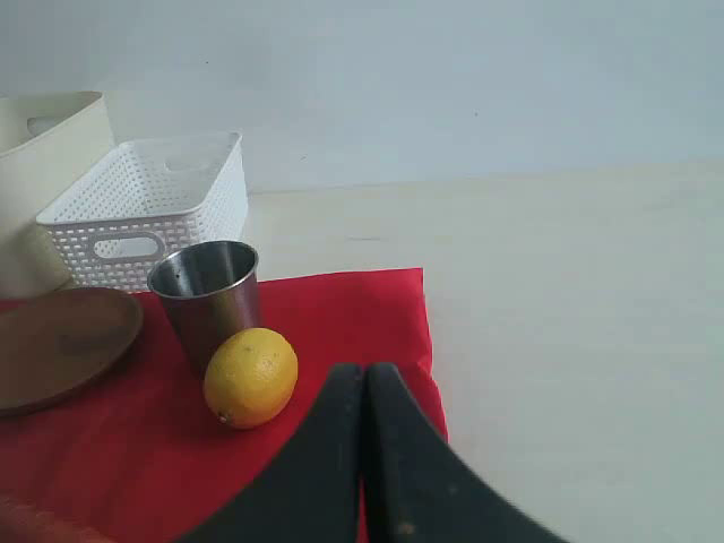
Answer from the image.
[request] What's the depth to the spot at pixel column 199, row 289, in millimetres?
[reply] approx. 437mm
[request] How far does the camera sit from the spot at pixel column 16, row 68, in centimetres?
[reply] approx. 64.7cm
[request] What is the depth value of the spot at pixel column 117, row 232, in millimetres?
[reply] approx. 477mm
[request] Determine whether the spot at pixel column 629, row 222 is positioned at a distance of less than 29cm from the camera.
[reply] no
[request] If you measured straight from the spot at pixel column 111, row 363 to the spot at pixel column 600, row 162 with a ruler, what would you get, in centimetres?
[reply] approx. 56.8cm
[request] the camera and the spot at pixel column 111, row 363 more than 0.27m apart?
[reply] yes
